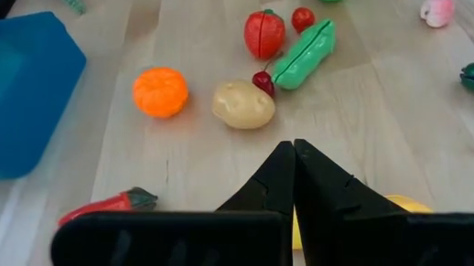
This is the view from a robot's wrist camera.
- Give me the depth of the blue tub at <28, 79>. Measure in millimetres. A rough figure will do.
- 297 mm
- Ignore everything else; how wide is the green pea pod at <295, 66>? Measure in millimetres. A rough figure will do.
- 29 mm
- Width across the tan potato at <244, 106>, please. Measure in millimetres. A rough figure will do.
- 55 mm
- How far is the red tomato at <303, 15> from where the picture was taken? Measure in millimetres. A rough figure will do.
- 315 mm
